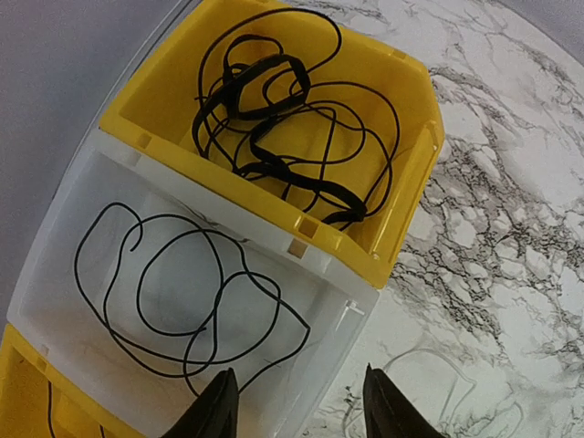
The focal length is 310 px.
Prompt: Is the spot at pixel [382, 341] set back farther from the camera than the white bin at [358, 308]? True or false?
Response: true

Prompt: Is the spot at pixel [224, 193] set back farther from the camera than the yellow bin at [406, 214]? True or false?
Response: false

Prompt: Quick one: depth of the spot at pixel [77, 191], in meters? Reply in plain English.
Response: Relative to the camera, the spot at pixel [77, 191] sits at a depth of 0.130m.

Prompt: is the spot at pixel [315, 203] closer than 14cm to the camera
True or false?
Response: false

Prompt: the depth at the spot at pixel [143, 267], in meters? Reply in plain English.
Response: From the viewpoint of this photo, the spot at pixel [143, 267] is 0.197m away.

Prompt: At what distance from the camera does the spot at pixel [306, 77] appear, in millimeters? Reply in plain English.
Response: The spot at pixel [306, 77] appears at a camera distance of 175mm.

